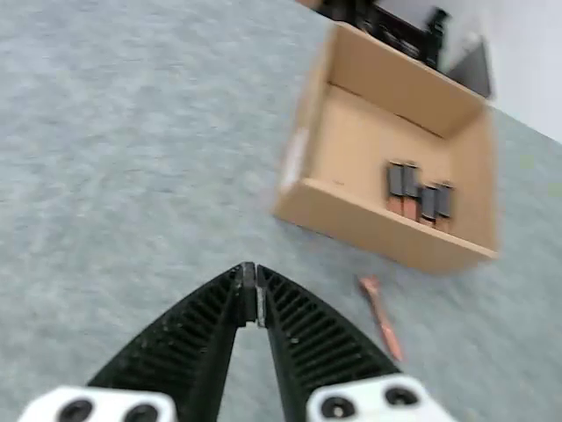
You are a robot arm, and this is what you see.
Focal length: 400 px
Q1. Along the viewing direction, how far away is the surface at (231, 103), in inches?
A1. That's 14.6 in.

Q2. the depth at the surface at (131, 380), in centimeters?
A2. Approximately 7.9 cm.

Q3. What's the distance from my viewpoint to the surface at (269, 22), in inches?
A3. 16.8 in, roughly.

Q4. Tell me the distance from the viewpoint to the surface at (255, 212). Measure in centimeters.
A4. Looks like 33.5 cm.

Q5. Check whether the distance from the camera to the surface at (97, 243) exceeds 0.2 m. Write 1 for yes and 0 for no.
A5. 1

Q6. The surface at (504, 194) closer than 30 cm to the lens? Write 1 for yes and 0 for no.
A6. 0

